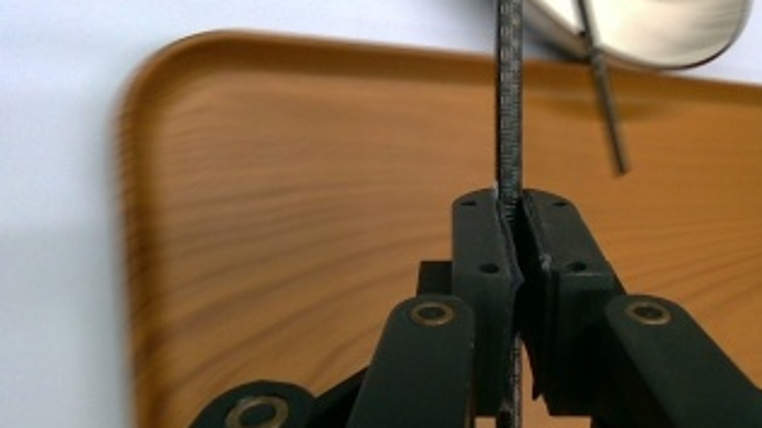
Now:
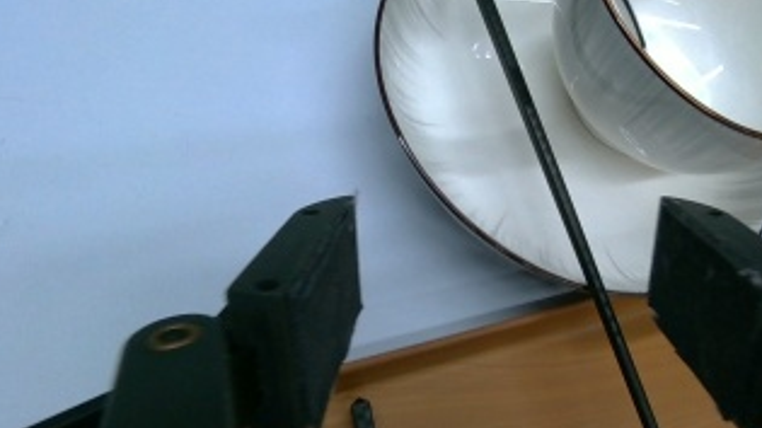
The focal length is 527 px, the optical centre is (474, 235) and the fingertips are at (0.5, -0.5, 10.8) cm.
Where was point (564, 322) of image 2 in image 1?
[547, 81]
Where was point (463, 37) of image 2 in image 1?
out of view
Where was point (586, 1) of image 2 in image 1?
out of view
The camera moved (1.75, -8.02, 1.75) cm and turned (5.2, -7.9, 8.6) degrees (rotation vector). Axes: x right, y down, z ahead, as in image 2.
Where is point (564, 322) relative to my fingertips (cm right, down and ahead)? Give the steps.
Same point in image 1: (547, 81)
Lens distortion: small
Without the rotation = (547, 81) rotated by (-5.2, 7.9, -8.6) degrees = (599, 114)
Parallax in y = 114 - 322 = -208 px
Pixels from centre = 114 - 235 = -121 px
Depth = (focal length · move down - pixels from centre · move ahead) / parallax = (527 · (-8.02) - (-121) · 1.75) / (-208) = (-4226.54 - (-211.75)) / (-208) = -4014.79 / (-208) = 19.3 cm
Right of the camera = (x - centre x) · depth / focal length = (564 - 474) · 19.3 / 527 = 3.3 cm
Down from the camera = (y - centre y) · depth / focal length = (322 - 235) · 19.3 / 527 = 3.2 cm
Offset = (right, down, depth) - fingertips = (3.3, 3.2, 19.3) - (0.5, -0.5, 10.8) = (2.8, 3.7, 8.5) cm
Between the fingers? no
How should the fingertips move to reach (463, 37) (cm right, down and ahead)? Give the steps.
Same point in image 1: out of view, so can't triangulate
Depth ≈ 23.0 cm
Right of the camera = (x - centre x) · depth / focal length = (463 - 474) · 23.0 / 527 = -0.5 cm
Down from the camera = (y - centre y) · depth / focal length = (37 - 235) · 23.0 / 527 = -8.6 cm
Offset = (right, down, depth) - fingertips = (-0.5, -8.6, 23.0) - (0.5, -0.5, 10.8) = (-1.0, -8.1, 12.2) cm
Between the fingers? no
